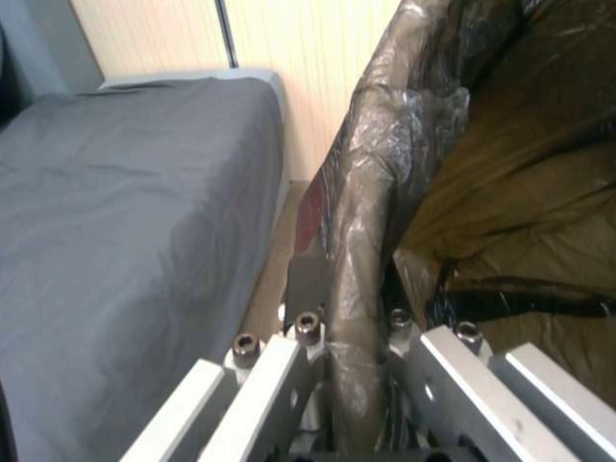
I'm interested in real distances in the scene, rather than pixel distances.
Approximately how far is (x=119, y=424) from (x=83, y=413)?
37mm

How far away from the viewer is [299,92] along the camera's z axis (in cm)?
84.4

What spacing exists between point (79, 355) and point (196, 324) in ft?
0.480

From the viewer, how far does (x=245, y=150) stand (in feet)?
1.996

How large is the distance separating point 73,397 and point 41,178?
436 millimetres

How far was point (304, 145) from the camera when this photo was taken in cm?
92.9

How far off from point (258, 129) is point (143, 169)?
22.8 centimetres

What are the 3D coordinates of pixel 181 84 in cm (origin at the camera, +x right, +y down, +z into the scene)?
(-31.5, -27.5, 79.5)

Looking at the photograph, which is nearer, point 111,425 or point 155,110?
point 111,425

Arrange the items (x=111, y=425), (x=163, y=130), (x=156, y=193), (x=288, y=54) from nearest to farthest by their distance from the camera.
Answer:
(x=111, y=425) → (x=156, y=193) → (x=163, y=130) → (x=288, y=54)

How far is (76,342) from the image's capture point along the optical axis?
0.344 m

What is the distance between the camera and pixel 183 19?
2.641ft

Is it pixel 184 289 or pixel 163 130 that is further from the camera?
pixel 163 130

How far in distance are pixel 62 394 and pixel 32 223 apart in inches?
11.85

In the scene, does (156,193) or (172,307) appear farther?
(156,193)

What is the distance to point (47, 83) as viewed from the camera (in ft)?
2.816

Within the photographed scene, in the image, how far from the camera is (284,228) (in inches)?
34.93

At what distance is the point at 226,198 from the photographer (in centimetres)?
53.7

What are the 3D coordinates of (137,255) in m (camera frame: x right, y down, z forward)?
(-0.226, 0.024, 0.419)

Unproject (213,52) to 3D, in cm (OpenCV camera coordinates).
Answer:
(-24.7, -34.9, 83.4)

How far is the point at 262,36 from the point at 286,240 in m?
0.390

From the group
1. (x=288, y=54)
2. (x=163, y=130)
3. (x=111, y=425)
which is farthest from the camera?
(x=288, y=54)

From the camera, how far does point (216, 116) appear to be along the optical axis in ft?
2.142
